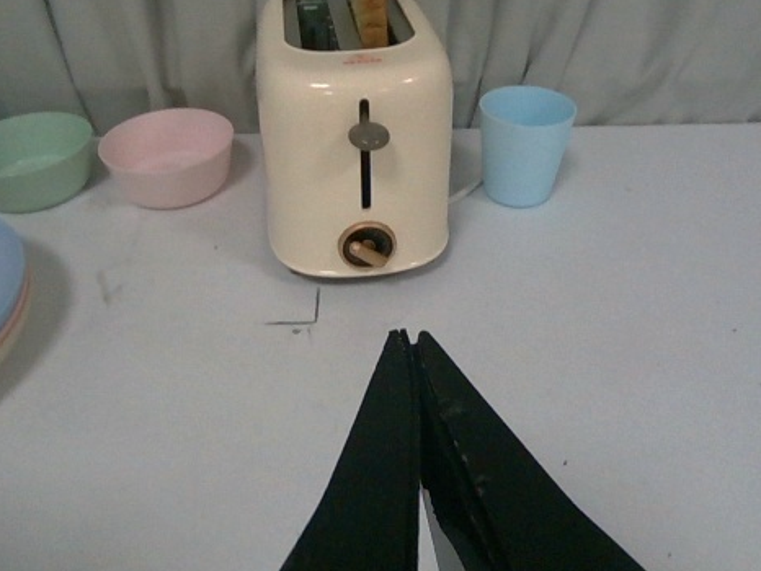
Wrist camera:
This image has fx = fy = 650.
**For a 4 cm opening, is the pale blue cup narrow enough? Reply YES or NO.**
NO

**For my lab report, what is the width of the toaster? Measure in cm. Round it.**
approximately 12 cm

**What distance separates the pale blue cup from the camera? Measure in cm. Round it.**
approximately 52 cm

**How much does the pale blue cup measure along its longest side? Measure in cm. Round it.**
approximately 10 cm

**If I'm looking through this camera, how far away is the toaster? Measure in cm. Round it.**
approximately 40 cm

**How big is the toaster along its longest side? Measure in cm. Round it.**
approximately 19 cm

